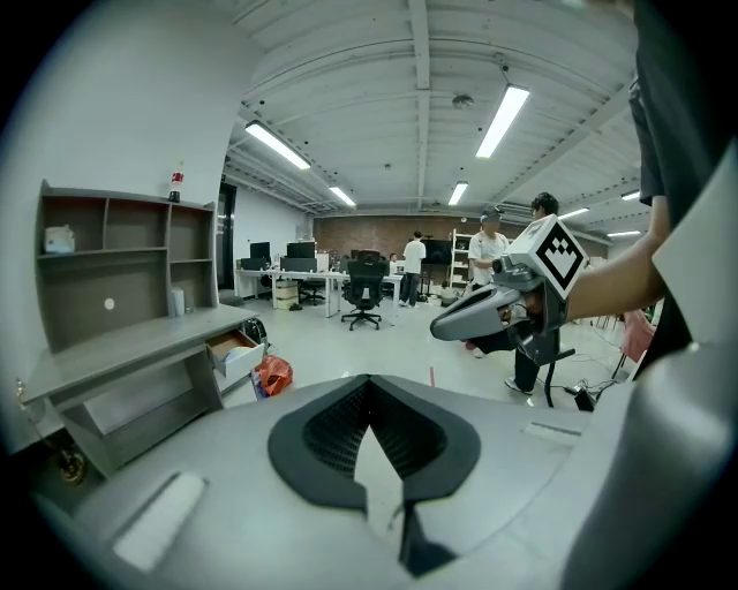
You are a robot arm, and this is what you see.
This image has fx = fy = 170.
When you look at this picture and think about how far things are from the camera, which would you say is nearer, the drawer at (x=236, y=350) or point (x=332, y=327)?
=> the drawer at (x=236, y=350)
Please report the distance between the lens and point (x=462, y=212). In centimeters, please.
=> approx. 456.4 centimeters
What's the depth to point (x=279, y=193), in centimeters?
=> approx. 388.9 centimeters
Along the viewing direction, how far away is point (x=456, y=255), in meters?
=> approx. 4.561 meters
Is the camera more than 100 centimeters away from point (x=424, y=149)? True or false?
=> true
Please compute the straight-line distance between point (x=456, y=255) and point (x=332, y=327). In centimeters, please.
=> approx. 394.1 centimeters
